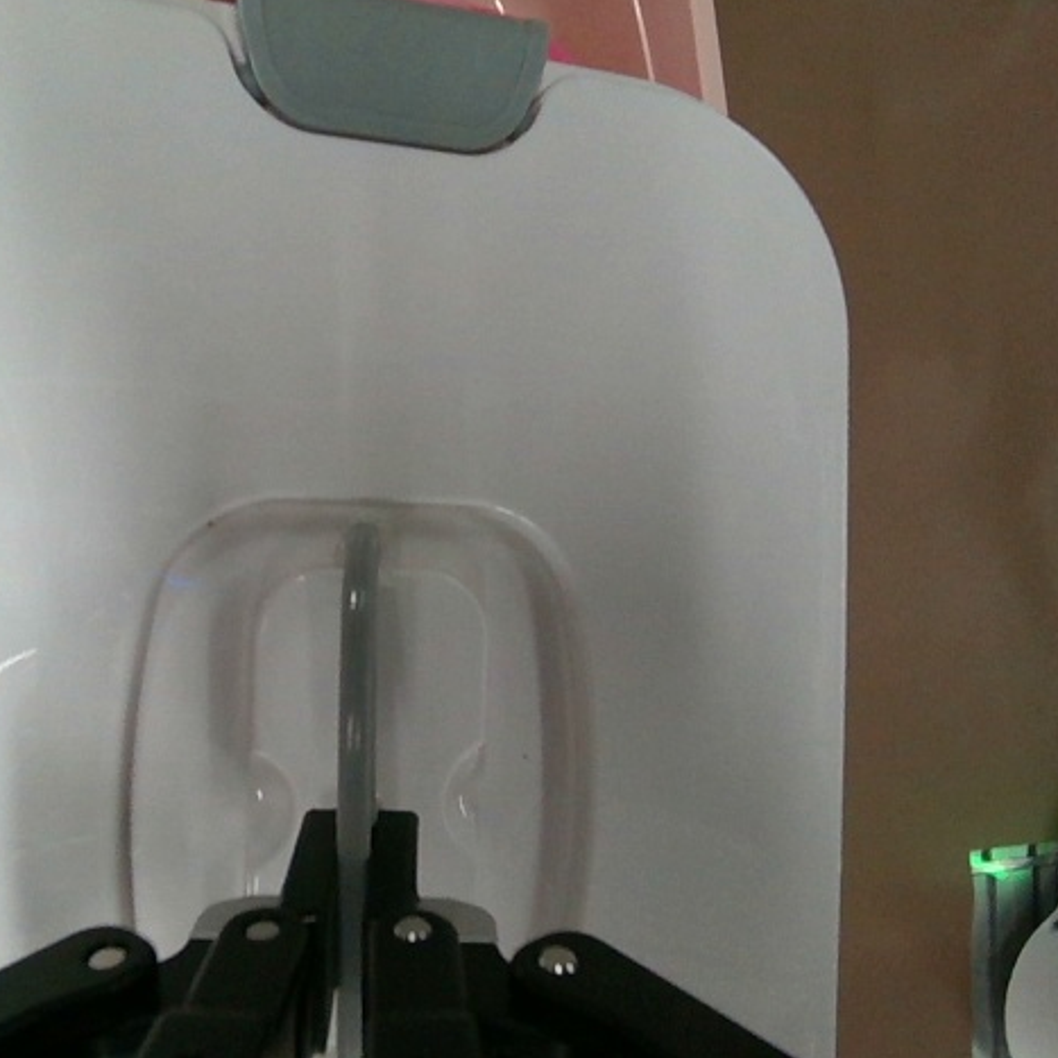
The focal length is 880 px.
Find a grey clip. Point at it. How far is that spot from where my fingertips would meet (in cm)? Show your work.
Where the fingertips would meet: pixel (357, 865), depth ≈ 16.4 cm
Grey clip: pixel (356, 64), depth ≈ 18.4 cm
Forward = object depth - fingertip depth = 18.4 - 16.4 = 2.0 cm
Right of the fingertips ≈ -0.1 cm
Down from the fingertips ≈ -16.1 cm
Straight-line distance = √(forward² + right² + down²) = √(2.0² + (-0.1)² + (-16.1)²) = 16.2 cm
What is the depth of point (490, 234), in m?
0.193
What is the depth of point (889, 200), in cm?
56.9
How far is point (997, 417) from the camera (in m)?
0.591
